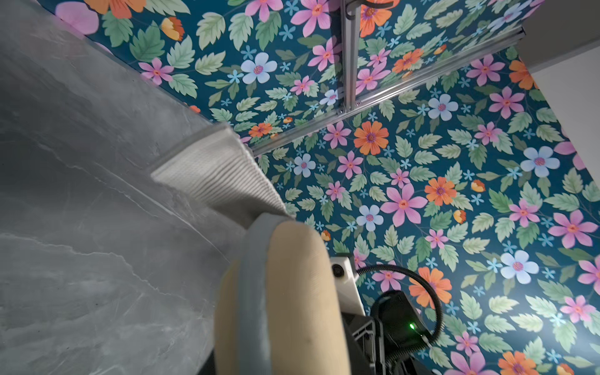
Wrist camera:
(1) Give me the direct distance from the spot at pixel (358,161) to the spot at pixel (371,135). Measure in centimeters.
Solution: I'd say 10.1 cm.
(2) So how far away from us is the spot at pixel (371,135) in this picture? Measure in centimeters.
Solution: It's about 76.6 cm away.
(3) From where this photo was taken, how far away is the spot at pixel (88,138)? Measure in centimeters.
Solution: It's about 26.3 cm away.
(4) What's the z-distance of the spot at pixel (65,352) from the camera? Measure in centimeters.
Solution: About 18.5 cm.
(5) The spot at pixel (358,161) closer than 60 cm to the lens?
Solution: no
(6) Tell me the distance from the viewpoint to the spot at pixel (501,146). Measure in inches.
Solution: Its depth is about 25.8 in.
